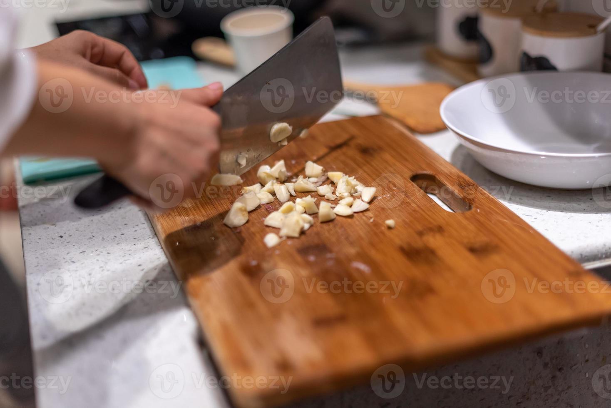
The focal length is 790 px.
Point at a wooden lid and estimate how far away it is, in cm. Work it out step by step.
Pixel: (561, 25)
Edge pixels: (522, 25), (604, 19)
Span in the image = sqrt((604 - 522)^2 + (25 - 19)^2) = 82 px
Real span ≈ 9.2 cm
Depth = focal length * real span / span in the image = 790 * 9.2 / 82 = 88.6 cm
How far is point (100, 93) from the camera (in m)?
0.631
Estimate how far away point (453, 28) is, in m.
1.087
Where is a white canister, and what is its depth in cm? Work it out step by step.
Pixel: (562, 43)
Edge pixels: (522, 43), (604, 41)
Span in the image = sqrt((604 - 522)^2 + (43 - 41)^2) = 82 px
Real span ≈ 9.2 cm
Depth = focal length * real span / span in the image = 790 * 9.2 / 82 = 88.6 cm
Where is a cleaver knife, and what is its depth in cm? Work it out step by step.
Pixel: (263, 107)
Edge pixels: (82, 207), (336, 57)
Span in the image = sqrt((336 - 82)^2 + (207 - 57)^2) = 295 px
Real span ≈ 28.9 cm
Depth = focal length * real span / span in the image = 790 * 28.9 / 295 = 77.4 cm
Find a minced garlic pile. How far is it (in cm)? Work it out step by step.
Pixel: (299, 207)
Edge pixels: (233, 204), (375, 193)
Span in the image = sqrt((375 - 233)^2 + (204 - 193)^2) = 142 px
Real span ≈ 13.8 cm
Depth = focal length * real span / span in the image = 790 * 13.8 / 142 = 76.8 cm
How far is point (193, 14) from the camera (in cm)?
119.6
